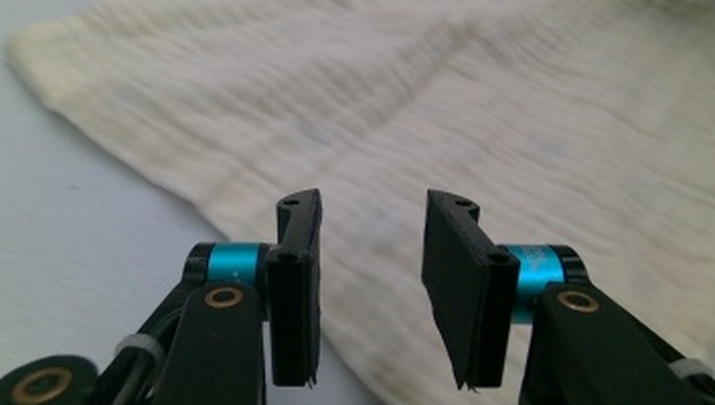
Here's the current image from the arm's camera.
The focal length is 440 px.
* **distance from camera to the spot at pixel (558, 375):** 0.066 m.
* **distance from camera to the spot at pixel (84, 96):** 0.177 m.
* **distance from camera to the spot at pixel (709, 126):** 0.211 m.
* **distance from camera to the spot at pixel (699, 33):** 0.261 m.
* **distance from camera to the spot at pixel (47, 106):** 0.172 m.
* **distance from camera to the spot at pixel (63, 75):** 0.184 m.
